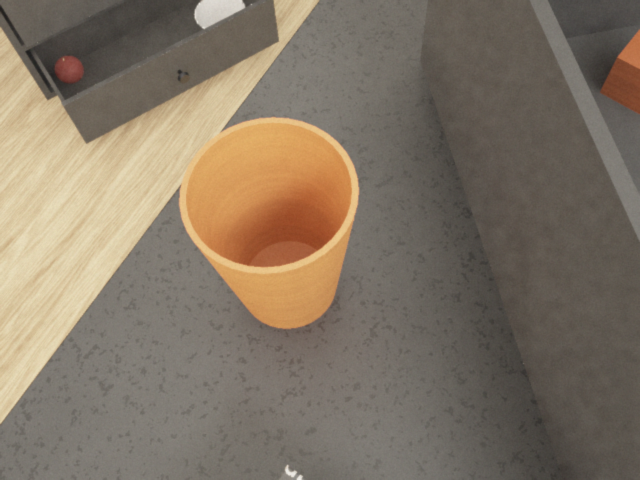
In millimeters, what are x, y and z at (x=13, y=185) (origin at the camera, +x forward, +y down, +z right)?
(1559, -123, -690)

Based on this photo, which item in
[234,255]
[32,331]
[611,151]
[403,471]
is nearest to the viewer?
[611,151]

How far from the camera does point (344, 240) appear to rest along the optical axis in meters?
0.320

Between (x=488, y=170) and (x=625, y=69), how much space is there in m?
0.133

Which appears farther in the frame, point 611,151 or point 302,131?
point 302,131

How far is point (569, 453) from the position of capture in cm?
34.7

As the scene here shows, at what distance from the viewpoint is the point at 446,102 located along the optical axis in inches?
17.45

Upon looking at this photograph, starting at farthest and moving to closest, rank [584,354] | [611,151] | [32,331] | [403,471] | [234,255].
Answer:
[32,331], [234,255], [403,471], [584,354], [611,151]

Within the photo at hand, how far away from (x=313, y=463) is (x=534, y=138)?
20.3cm

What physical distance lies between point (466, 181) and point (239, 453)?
212 mm

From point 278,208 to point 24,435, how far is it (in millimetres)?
190

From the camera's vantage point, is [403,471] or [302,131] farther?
[403,471]

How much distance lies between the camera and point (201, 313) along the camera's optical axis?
16.27 inches

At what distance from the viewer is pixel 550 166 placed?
0.299 m

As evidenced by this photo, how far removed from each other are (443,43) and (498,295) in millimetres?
156

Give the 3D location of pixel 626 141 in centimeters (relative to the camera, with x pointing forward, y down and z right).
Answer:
(45.0, -6.4, 19.9)

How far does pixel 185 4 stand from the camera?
174.8 centimetres

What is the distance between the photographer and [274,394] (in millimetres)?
390

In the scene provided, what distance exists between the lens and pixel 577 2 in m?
0.458

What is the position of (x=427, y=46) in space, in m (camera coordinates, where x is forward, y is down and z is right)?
(0.462, -0.129, 0.072)

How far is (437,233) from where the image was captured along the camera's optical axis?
1.410 feet

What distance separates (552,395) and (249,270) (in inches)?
6.75

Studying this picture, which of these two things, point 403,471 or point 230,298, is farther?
point 230,298
